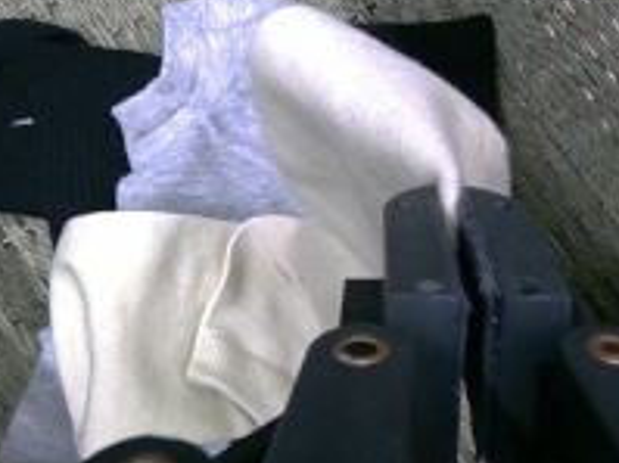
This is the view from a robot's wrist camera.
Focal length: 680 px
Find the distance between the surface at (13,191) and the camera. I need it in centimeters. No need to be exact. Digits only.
26
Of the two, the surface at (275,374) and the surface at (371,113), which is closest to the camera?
surface at (371,113)
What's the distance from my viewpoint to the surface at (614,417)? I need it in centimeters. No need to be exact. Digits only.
6
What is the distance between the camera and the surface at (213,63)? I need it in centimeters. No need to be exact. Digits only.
25
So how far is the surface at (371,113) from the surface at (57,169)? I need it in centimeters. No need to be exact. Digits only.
17
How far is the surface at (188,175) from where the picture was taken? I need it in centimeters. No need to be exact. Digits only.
25
